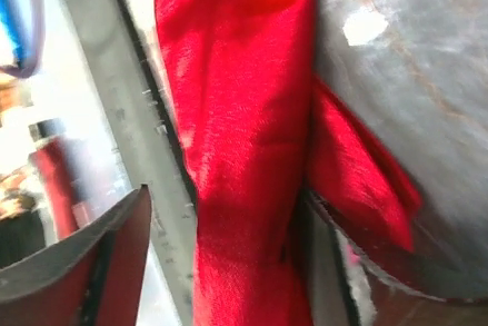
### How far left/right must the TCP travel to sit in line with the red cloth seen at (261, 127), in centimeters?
right by 1.2 cm

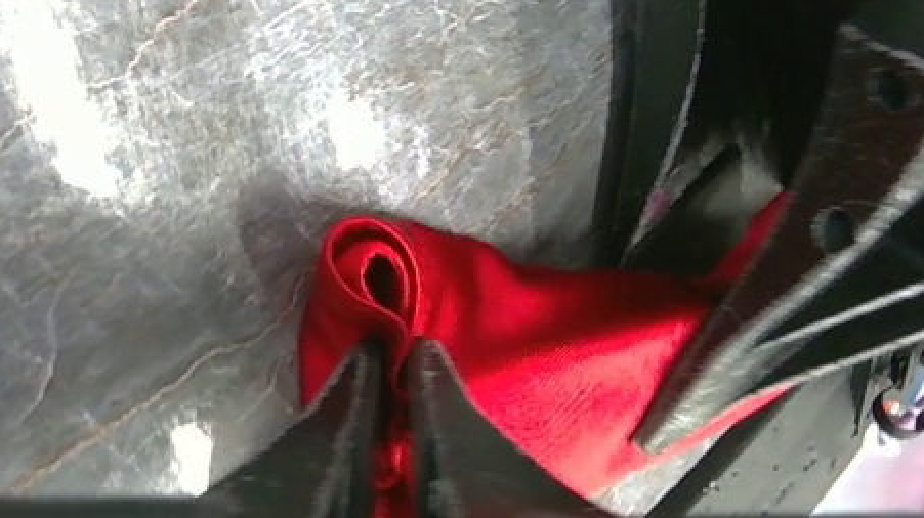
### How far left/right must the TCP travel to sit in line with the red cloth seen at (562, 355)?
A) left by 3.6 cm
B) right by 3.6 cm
B

